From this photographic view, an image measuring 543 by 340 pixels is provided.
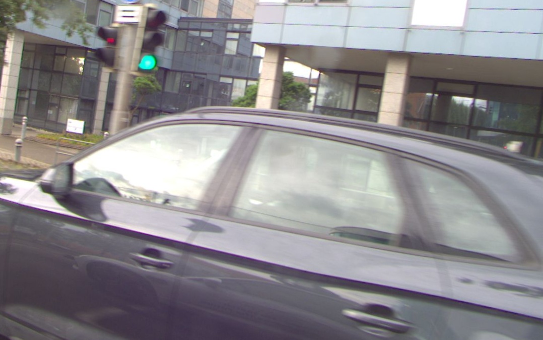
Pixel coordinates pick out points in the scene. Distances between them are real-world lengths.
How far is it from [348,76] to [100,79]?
18.1 m

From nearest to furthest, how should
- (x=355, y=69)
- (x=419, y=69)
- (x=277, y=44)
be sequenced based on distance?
(x=277, y=44), (x=419, y=69), (x=355, y=69)

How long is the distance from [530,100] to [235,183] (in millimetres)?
22151

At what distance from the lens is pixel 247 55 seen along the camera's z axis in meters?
41.6

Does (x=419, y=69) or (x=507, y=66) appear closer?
(x=507, y=66)

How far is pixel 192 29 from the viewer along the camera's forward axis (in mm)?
39532

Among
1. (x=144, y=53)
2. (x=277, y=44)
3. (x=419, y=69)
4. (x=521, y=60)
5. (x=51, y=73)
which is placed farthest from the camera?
(x=51, y=73)

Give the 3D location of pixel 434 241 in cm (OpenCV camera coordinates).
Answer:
(100, 42, 330)

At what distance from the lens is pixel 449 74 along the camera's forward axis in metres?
21.3

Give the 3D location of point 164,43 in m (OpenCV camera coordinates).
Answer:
(-1.35, -1.52, 6.05)

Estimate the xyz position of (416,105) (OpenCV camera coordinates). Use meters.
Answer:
(6.46, -2.84, 23.45)

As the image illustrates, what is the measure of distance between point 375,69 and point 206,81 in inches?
745

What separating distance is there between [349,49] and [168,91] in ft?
85.0

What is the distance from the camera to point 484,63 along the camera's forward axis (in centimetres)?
1758

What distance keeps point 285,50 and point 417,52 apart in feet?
18.0

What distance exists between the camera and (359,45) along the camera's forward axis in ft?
59.1

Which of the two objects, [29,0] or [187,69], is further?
[187,69]

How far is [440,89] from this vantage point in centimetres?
2407

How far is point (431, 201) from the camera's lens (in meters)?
1.95

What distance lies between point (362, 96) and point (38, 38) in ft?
68.9

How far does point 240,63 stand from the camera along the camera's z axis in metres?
37.6

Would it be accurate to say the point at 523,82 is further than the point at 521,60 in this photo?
Yes

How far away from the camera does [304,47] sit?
764 inches
